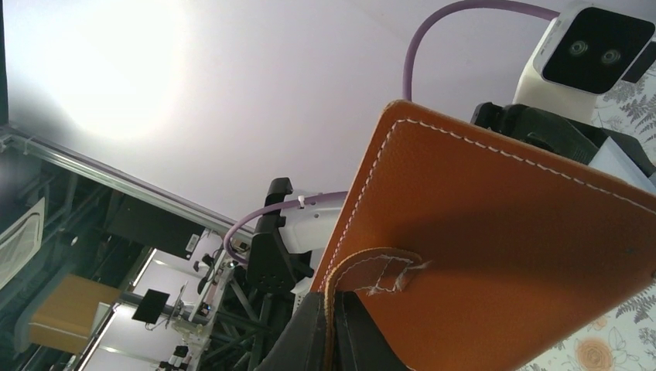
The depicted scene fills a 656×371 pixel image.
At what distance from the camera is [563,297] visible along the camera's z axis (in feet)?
0.382

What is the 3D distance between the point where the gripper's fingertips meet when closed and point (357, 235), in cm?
2.6

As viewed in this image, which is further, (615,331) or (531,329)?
(615,331)

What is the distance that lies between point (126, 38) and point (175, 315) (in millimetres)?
3335

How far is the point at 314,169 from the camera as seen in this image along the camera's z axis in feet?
2.443

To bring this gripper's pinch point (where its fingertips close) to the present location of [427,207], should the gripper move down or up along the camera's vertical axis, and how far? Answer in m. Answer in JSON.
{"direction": "up", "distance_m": 0.028}

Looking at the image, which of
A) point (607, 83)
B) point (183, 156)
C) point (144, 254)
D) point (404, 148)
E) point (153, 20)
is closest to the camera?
point (404, 148)

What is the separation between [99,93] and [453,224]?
75.8 cm

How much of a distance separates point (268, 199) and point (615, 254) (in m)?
0.342

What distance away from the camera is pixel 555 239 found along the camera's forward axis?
105 mm

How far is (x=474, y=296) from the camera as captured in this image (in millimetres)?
118

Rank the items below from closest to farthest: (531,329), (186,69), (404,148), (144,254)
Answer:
(404,148), (531,329), (186,69), (144,254)

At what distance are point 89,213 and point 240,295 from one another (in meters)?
2.797

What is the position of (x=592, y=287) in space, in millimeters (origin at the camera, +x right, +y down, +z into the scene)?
(90, 34, 113)

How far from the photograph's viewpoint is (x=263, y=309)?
349.0 cm

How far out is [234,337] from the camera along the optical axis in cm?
340.8

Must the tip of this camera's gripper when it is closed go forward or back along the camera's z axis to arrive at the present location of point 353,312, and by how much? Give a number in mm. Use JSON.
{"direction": "back", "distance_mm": 21}

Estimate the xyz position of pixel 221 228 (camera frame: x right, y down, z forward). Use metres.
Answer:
(-0.271, 0.100, 0.834)

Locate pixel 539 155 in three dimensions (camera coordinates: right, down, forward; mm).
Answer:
(59, -9, 92)

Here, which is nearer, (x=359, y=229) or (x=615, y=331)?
(x=359, y=229)

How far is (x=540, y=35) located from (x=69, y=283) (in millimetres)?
4950

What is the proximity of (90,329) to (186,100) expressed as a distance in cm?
405.5

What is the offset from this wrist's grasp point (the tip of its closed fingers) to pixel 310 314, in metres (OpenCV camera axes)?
(-0.006, -0.006, -0.021)

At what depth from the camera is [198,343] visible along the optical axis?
306.9 centimetres

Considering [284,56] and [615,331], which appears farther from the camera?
[284,56]

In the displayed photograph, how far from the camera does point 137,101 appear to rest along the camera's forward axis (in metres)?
0.657

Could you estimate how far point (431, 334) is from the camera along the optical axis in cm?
12.7
